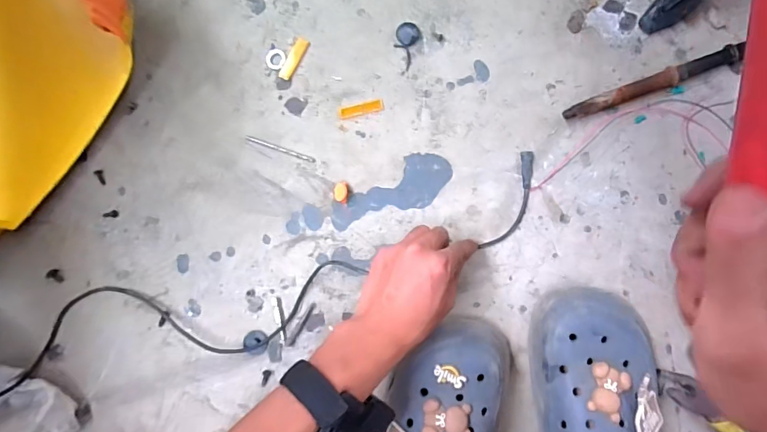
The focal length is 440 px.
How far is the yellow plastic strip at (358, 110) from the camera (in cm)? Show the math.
Edges: (338, 115), (383, 104)
True size ≈ 5.0 cm
Apparent size = sqrt((383 - 338)^2 + (115 - 104)^2) = 46 px
Distance = focal length * true size / apparent size = 440 * 5.0 / 46 = 47.8 cm
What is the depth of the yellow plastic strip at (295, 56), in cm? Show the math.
Edges: (305, 39), (282, 79)
True size ≈ 5.1 cm
Apparent size = sqrt((305 - 282)^2 + (79 - 39)^2) = 46 px
Distance = focal length * true size / apparent size = 440 * 5.1 / 46 = 48.8 cm
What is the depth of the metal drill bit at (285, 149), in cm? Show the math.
Edges: (245, 137), (316, 161)
True size ≈ 8.1 cm
Apparent size = sqrt((316 - 245)^2 + (161 - 137)^2) = 75 px
Distance = focal length * true size / apparent size = 440 * 8.1 / 75 = 47.5 cm
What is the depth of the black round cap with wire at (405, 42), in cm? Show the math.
Edges: (420, 31), (405, 71)
True size ≈ 4.6 cm
Apparent size = sqrt((420 - 405)^2 + (71 - 31)^2) = 43 px
Distance = focal length * true size / apparent size = 440 * 4.6 / 43 = 47.1 cm
